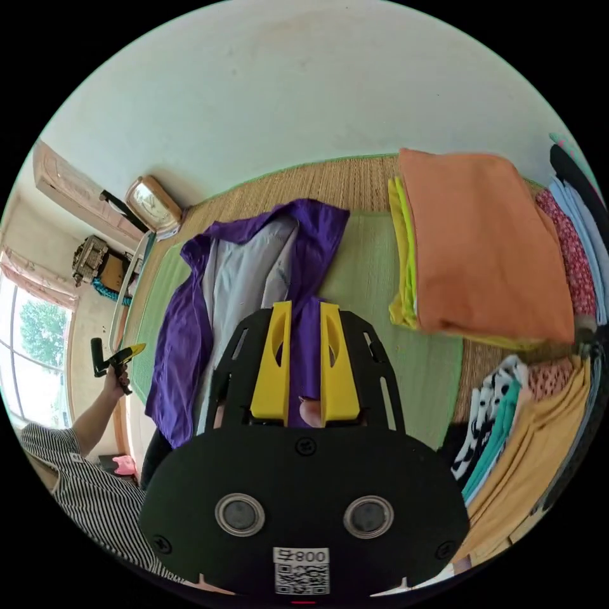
more distant of the point at (285,432) / the point at (249,155):
point at (249,155)
the point at (453,356) observed depth (inches):
8.9
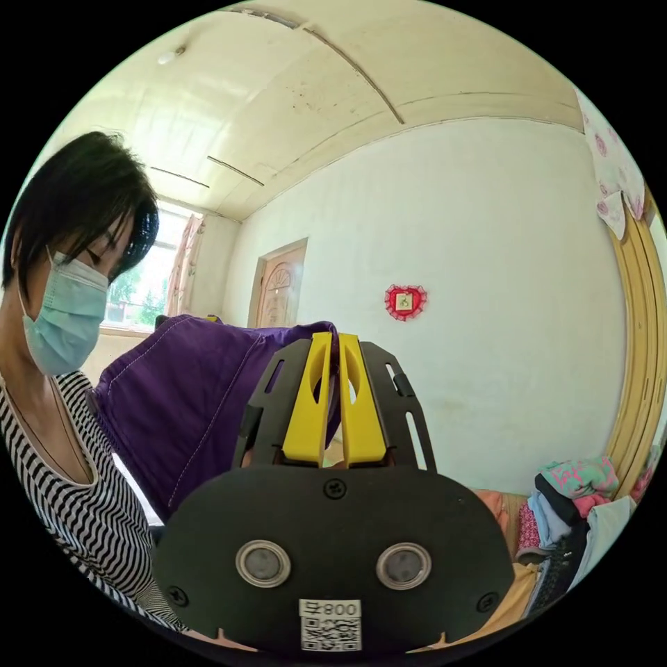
more distant of the point at (450,283) / the point at (218,183):
point at (218,183)
the point at (244,244) observed depth (inches):
114.8
